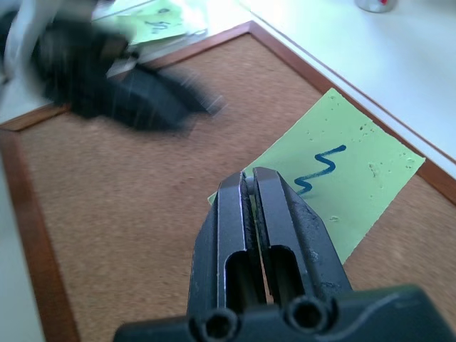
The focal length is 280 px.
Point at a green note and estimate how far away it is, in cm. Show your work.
Position in the image: (343, 178)
Edges: (291, 127), (383, 211)
Span in pixels = sqrt((383 - 291)^2 + (211 - 127)^2) = 125 px
Actual span: about 5.5 cm
Distance = focal length * actual span / span in pixels = 280 * 5.5 / 125 = 12.3 cm
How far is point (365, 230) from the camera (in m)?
0.116
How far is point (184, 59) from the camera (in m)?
0.306
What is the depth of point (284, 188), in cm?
8.8
